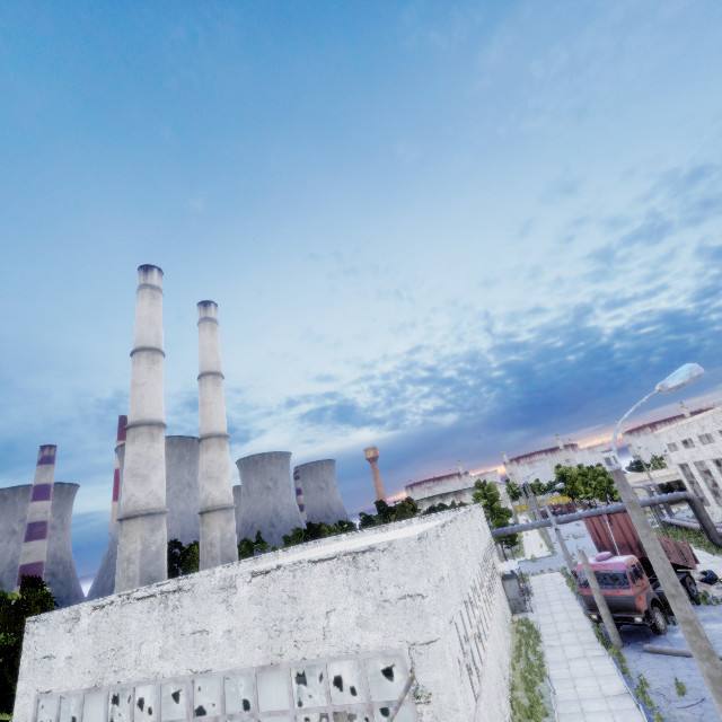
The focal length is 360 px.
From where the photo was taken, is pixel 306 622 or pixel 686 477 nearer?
pixel 306 622

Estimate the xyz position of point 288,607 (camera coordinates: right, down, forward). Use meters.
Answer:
(-2.43, 8.23, 12.05)

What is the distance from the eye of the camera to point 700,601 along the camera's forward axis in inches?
851

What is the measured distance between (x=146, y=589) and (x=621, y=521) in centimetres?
2926

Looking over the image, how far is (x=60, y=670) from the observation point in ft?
48.0

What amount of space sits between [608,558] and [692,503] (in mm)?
16073

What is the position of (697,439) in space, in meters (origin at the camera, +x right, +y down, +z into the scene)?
(37.02, 8.62, 39.69)

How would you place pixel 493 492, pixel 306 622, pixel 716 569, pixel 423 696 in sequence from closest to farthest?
pixel 423 696 → pixel 306 622 → pixel 716 569 → pixel 493 492

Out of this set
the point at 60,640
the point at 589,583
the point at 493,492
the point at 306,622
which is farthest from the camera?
the point at 493,492

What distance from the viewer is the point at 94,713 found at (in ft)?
56.0

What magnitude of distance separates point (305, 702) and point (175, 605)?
743 centimetres

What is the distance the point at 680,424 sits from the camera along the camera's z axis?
41500 mm

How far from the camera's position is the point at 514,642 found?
74.0ft

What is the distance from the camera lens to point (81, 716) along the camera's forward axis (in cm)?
1368

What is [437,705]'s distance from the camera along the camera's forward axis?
979 centimetres

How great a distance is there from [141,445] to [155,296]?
42.9 feet

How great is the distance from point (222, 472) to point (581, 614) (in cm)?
2876

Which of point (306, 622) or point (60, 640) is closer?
point (306, 622)

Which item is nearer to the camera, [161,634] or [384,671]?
[161,634]

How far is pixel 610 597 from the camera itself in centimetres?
1973

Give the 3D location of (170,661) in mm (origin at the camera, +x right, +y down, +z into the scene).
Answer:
(-6845, 10827, 13000)

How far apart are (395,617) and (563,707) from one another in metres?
11.0

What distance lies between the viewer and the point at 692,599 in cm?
2239
